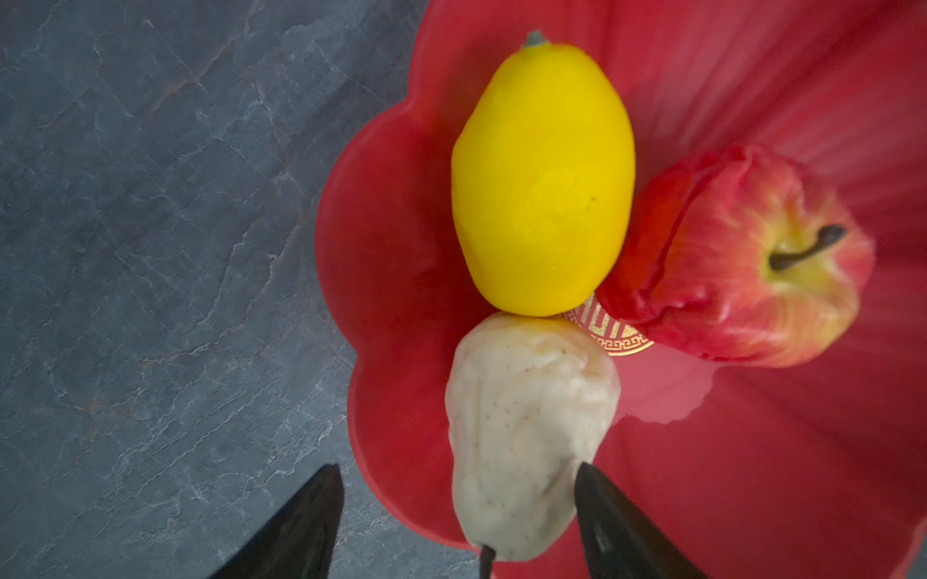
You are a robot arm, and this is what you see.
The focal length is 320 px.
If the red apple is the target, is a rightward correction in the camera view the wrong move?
no

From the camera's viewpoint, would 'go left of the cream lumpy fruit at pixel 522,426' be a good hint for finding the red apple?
no

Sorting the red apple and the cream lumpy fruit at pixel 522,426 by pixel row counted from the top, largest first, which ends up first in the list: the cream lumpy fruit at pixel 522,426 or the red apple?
the cream lumpy fruit

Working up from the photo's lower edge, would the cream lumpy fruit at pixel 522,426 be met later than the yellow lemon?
no

